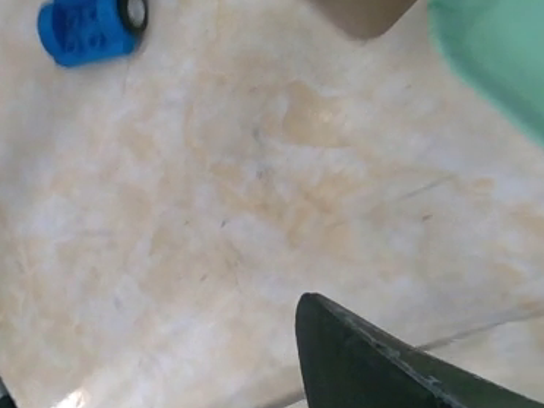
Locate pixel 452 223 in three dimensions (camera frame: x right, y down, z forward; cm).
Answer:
(7.2, 0.8, 28.0)

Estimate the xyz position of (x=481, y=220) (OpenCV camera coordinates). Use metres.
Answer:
(0.082, 0.007, 0.276)

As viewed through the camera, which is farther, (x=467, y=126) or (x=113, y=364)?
(x=113, y=364)

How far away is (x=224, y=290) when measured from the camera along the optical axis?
316mm

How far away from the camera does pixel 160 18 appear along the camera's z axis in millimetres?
349

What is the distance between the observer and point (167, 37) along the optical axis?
13.62 inches

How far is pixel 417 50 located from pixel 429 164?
5.0 centimetres

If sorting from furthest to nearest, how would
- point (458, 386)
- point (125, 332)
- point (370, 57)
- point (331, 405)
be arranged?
1. point (125, 332)
2. point (370, 57)
3. point (331, 405)
4. point (458, 386)

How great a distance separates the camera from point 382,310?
28.6 centimetres

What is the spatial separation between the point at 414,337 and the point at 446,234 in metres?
0.044

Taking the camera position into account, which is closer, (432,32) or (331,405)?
(331,405)

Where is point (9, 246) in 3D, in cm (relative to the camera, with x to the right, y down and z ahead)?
(-16.5, 2.7, 37.7)

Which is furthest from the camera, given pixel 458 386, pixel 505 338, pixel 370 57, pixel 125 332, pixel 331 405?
pixel 125 332

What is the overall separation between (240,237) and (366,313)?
6.9 centimetres

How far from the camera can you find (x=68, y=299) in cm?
35.4

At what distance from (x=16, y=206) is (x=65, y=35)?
111 millimetres

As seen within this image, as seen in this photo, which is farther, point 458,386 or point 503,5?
point 503,5

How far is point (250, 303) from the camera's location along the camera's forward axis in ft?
1.017

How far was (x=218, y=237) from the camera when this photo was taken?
0.320 meters

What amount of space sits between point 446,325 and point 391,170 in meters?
0.069

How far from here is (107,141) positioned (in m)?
0.355

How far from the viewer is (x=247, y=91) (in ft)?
1.060

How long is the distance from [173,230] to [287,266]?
0.066 meters
